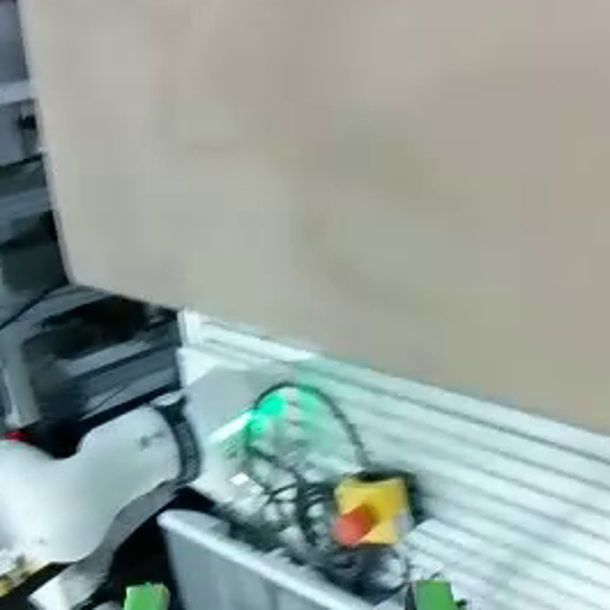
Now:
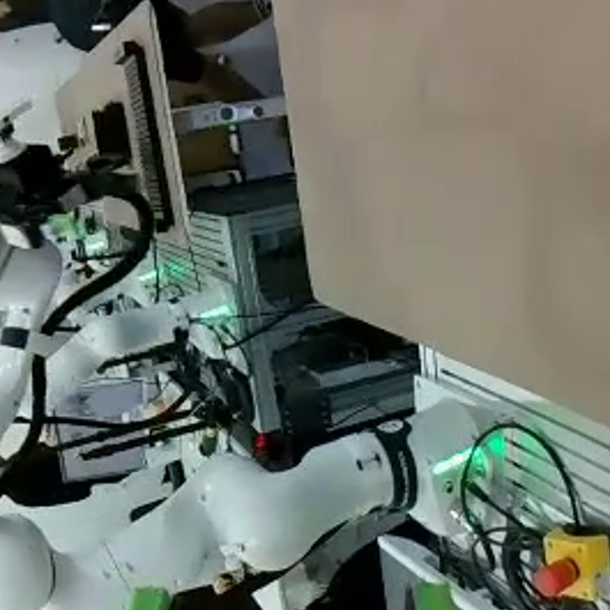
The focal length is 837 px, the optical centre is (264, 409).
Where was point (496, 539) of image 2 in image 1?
[286, 498]
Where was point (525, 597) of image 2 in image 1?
[321, 550]
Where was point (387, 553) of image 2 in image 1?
[172, 528]
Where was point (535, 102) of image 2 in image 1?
[306, 63]
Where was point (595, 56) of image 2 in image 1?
[370, 14]
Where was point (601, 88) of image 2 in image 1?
[378, 45]
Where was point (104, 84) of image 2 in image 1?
out of view
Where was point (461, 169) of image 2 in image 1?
[228, 134]
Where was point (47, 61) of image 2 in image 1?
out of view
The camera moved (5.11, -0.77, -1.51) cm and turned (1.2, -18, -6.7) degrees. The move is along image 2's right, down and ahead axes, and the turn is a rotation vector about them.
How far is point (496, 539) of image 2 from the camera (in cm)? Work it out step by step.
In image 1: (286, 498)
Lens distortion: too large to triangulate
Depth by eye ≈ 114.0 cm
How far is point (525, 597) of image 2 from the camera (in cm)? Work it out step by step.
In image 1: (321, 550)
Lens distortion: too large to triangulate
Depth by eye ≈ 112.0 cm
